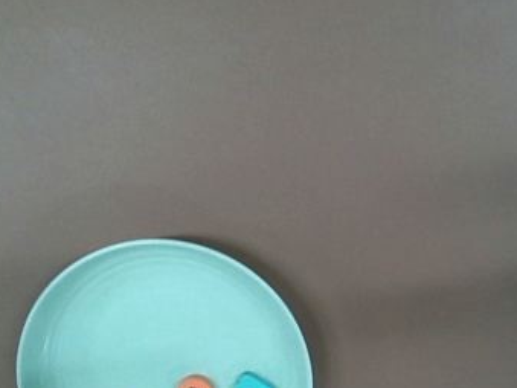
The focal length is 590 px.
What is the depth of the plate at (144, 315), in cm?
39.5
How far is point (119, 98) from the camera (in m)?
0.375
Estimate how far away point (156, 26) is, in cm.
36.4
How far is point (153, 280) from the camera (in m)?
0.395
